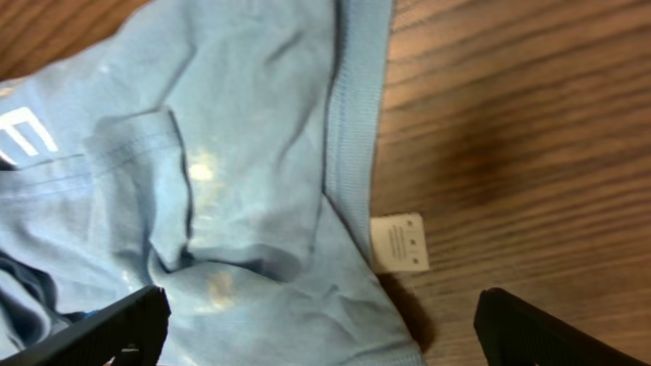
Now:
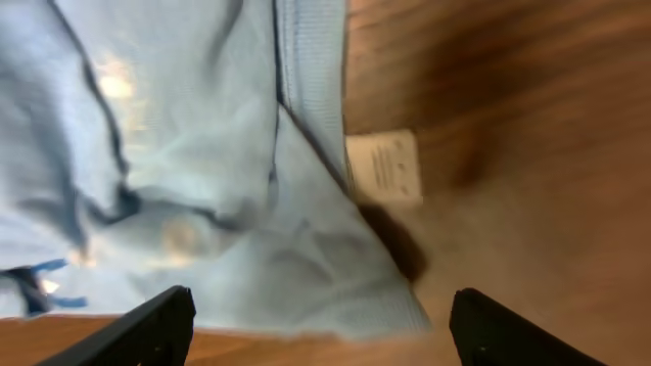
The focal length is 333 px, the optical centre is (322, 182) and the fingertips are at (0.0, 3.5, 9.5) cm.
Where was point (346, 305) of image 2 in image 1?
out of view
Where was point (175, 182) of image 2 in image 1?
[231, 245]
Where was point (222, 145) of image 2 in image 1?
[275, 220]
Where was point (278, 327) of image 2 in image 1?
out of view
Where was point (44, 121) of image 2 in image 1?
[145, 192]
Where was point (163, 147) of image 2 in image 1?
[227, 218]
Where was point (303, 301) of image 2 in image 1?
[327, 359]
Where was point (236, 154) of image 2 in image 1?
[285, 227]
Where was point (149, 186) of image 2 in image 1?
[208, 248]
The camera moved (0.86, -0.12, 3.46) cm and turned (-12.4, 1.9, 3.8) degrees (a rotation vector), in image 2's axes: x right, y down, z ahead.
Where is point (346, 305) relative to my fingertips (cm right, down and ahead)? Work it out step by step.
In image 1: out of view, so can't triangulate
Depth by eye ≈ 13.1 cm
Right of the camera = (x - centre x) × depth / focal length = (346 - 322) × 13.1 / 333 = 0.9 cm
Down from the camera = (y - centre y) × depth / focal length = (305 - 182) × 13.1 / 333 = 4.8 cm
Offset = (right, down, depth) - fingertips = (0.9, 4.8, 13.1) - (0.0, 3.5, 9.5) = (0.9, 1.3, 3.6) cm
Between the fingers? no
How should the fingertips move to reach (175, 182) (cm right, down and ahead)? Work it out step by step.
In image 1: (231, 245)
Lens distortion: small
With the camera's turn undone = (231, 245) rotated by (12.4, -1.9, -3.8) degrees = (223, 179)
Parallax in x = 223 - 175 = 48 px
Pixels from centre = 223 - 322 = -99 px
Depth = (focal length × move right - pixels from centre × move ahead) / parallax = (333 × 0.86 - (-99) × 3.46) / 48 = (286.38 - (-342.54)) / 48 = 628.92 / 48 = 13.1 cm
Right of the camera = (x - centre x) × depth / focal length = (175 - 322) × 13.1 / 333 = -5.8 cm
Down from the camera = (y - centre y) × depth / focal length = (182 - 182) × 13.1 / 333 = 0.0 cm
Offset = (right, down, depth) - fingertips = (-5.8, 0.0, 13.1) - (0.0, 3.5, 9.5) = (-5.8, -3.5, 3.6) cm
Between the fingers? no
